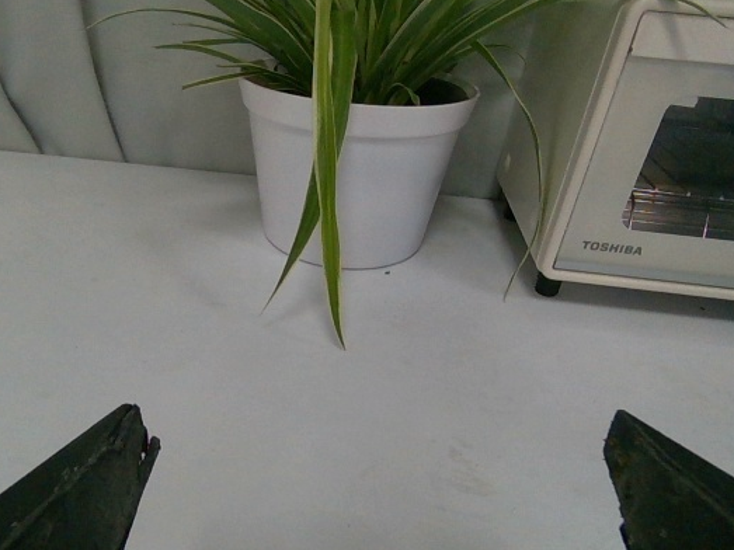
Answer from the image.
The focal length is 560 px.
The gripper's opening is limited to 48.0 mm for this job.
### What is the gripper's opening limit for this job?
48.0 mm

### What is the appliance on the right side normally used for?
It is used for toasting or heating food.

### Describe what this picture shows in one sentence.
A leafy green plant in a white pot stands next to a Toshiba toaster oven on a white surface, with two dark gripper fingers at the lower corners.

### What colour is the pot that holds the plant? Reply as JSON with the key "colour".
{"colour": "white"}

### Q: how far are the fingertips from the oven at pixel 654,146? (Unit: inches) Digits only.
13.1

